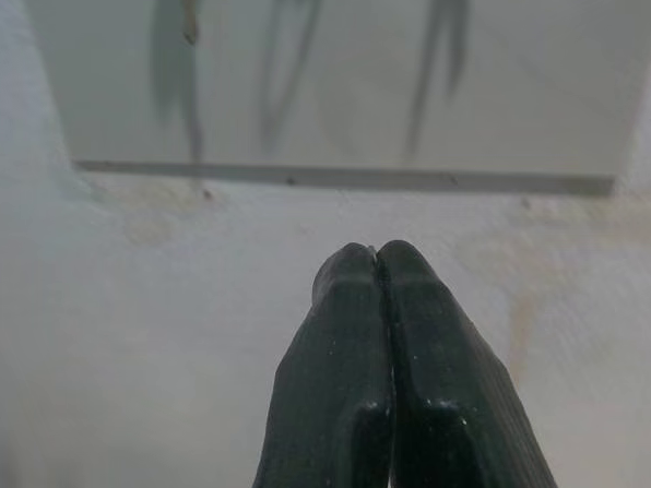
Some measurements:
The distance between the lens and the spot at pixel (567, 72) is 14.9 centimeters.
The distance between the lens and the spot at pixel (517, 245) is 18.8 centimeters.
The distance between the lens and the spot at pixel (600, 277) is 18.3 centimeters.
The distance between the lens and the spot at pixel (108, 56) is 20.3 centimeters.
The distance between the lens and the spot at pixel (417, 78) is 16.5 centimeters.
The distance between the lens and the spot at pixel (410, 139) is 17.8 centimeters.
